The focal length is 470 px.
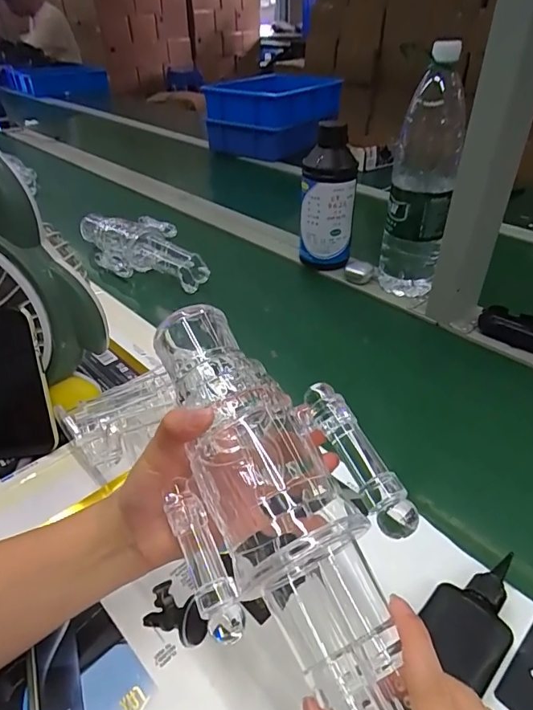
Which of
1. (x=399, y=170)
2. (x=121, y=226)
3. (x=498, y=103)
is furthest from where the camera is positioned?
(x=121, y=226)

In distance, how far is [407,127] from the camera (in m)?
0.609

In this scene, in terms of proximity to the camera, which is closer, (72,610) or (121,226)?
(72,610)

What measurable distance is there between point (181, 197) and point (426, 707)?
1049 mm

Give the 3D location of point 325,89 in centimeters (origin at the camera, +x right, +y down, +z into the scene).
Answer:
(16.0, -72.3, 128.5)

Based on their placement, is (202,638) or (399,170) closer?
(202,638)

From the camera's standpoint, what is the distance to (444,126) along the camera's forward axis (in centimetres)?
60.0

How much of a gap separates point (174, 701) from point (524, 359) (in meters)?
0.548

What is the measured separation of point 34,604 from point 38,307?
268 millimetres

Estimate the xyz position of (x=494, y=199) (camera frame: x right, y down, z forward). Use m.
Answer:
(0.278, -0.190, 0.574)

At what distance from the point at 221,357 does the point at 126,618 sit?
0.217 metres

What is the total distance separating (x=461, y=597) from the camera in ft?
1.108

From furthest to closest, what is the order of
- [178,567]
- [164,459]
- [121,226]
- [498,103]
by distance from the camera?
1. [121,226]
2. [498,103]
3. [178,567]
4. [164,459]

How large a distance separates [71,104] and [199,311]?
8.549ft

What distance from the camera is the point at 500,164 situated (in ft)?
1.800

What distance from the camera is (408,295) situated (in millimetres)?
739

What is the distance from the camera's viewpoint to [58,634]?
33.4 centimetres

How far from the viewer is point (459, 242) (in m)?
0.600

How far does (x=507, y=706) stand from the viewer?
0.297 metres

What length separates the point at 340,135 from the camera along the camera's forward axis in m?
0.678

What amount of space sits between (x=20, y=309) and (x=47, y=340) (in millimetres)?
49

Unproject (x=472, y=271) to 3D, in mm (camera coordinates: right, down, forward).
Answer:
(275, -112, 626)

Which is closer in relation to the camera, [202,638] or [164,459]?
[164,459]
